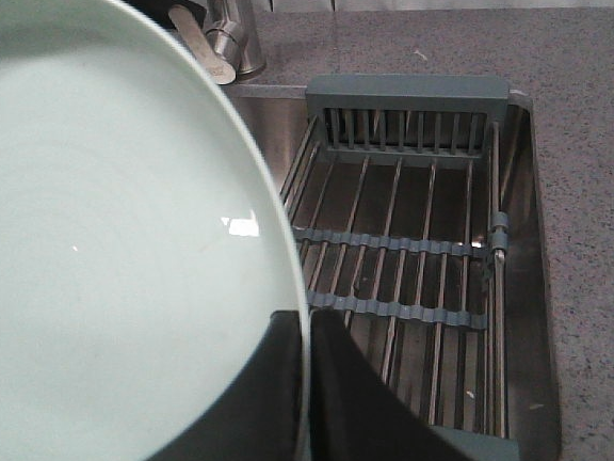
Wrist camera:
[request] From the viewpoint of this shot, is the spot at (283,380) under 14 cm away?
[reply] yes
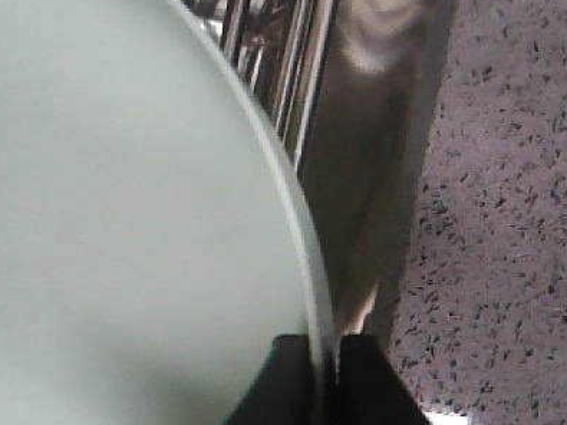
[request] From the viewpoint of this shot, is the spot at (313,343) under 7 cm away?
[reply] no
